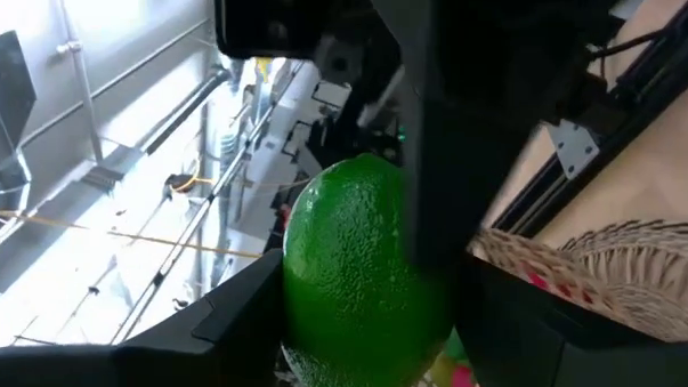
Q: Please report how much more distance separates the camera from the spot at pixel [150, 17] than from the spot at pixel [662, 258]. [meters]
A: 3.21
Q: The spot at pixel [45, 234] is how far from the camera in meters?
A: 3.09
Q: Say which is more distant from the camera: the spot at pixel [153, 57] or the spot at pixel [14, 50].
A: spot at pixel [153, 57]
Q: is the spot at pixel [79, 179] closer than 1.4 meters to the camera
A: No.
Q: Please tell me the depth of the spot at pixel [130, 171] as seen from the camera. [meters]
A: 3.64
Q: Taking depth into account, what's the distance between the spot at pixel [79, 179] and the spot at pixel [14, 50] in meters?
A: 1.46
